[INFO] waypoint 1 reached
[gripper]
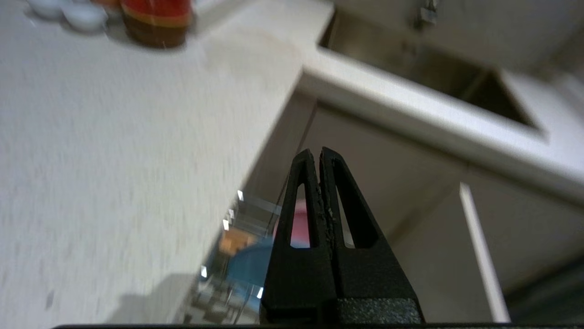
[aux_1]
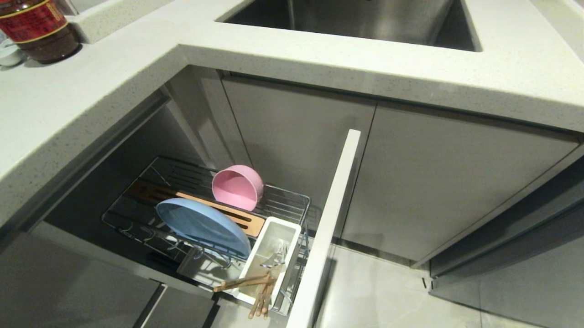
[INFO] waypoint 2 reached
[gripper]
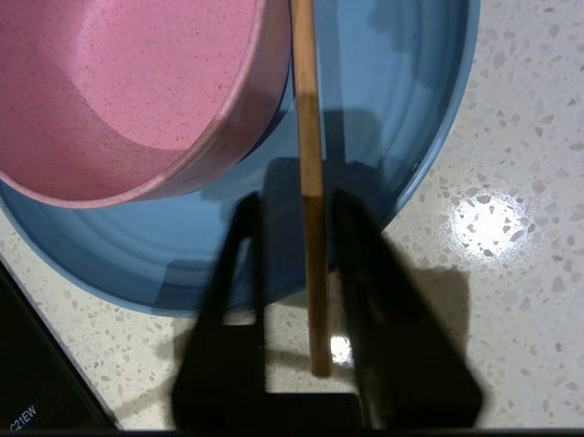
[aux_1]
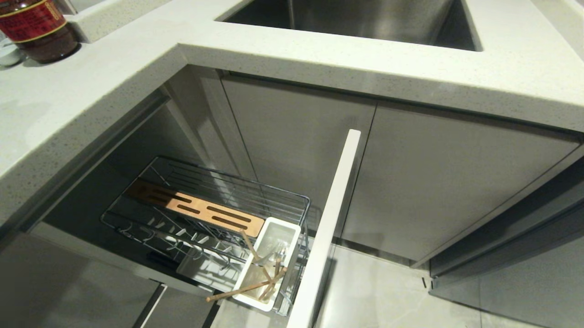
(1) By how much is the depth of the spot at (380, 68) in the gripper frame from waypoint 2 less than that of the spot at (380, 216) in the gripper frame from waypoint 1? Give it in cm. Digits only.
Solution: 53.0
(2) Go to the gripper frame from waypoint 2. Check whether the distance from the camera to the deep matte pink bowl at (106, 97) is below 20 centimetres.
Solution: Yes
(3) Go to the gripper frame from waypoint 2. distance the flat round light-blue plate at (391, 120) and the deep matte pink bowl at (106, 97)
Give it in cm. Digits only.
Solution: 12.1
